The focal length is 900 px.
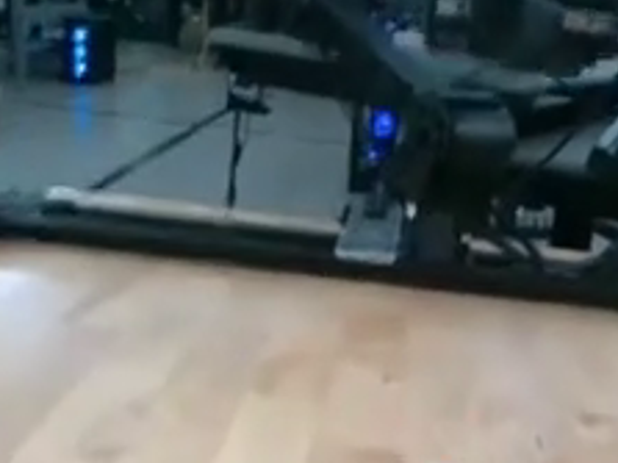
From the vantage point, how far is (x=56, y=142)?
4.884m

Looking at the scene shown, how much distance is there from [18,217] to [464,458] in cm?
46.2

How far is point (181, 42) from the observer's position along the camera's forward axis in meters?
5.818

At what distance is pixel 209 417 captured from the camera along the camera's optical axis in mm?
501

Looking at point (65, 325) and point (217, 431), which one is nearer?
point (217, 431)

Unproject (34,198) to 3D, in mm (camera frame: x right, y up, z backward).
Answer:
(-232, 26, -838)

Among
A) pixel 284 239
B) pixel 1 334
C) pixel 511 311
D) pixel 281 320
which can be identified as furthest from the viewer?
pixel 284 239

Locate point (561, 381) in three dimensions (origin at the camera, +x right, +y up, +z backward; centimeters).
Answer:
(16.7, -9.8, -57.2)

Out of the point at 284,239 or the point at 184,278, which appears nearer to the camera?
the point at 184,278

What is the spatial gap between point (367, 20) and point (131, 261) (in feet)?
0.991

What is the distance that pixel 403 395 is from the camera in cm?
54.1

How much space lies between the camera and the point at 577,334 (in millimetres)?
661

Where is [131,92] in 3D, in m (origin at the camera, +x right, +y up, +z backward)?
(-1.017, 0.803, -5.728)

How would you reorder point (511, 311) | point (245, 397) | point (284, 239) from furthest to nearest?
point (284, 239) > point (511, 311) > point (245, 397)

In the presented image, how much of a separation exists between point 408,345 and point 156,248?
0.251 meters

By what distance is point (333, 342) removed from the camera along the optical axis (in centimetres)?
61.3

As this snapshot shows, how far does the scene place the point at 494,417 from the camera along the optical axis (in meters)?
0.518

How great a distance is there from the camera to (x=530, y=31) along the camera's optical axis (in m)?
0.534

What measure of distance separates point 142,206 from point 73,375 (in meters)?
0.346

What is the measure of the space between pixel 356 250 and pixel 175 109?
4.976 m

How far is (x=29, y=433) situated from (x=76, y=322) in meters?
0.149

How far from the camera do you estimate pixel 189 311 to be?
2.141ft
